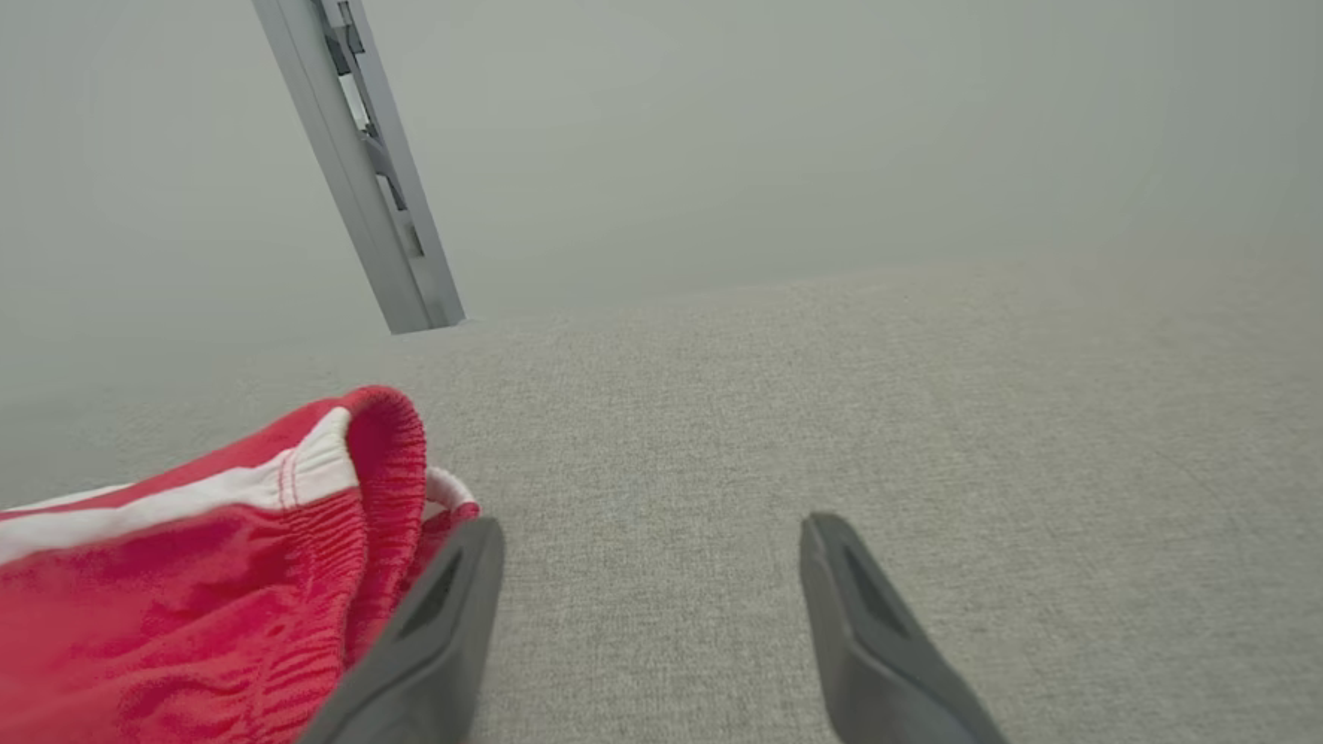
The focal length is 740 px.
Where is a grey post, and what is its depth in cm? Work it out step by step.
Pixel: (343, 102)
Endpoints: (299, 113), (385, 79)
Size in the image = √((385 − 299)² + (113 − 79)²) = 92 px
Actual size ≈ 7.4 cm
Depth = focal length × actual size / size in the image = 740 × 7.4 / 92 = 59.5 cm
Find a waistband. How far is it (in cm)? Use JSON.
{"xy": [373, 521], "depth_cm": 18.1}
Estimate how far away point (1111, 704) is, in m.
0.152
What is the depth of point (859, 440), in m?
0.234
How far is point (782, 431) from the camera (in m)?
0.244
